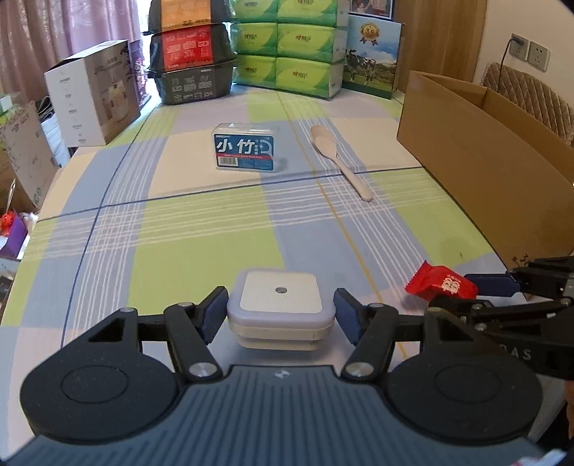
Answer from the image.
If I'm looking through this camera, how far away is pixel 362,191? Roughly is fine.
I'd say 312 mm.
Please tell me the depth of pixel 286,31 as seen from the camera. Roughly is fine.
Roughly 458 mm.
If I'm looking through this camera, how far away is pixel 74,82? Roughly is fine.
It's roughly 307 mm from the lens.
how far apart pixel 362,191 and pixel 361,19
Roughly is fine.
Estimated: 466 mm.
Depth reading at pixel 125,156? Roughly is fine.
Its depth is about 376 mm.
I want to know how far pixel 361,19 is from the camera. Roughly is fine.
Depth: 457 mm.
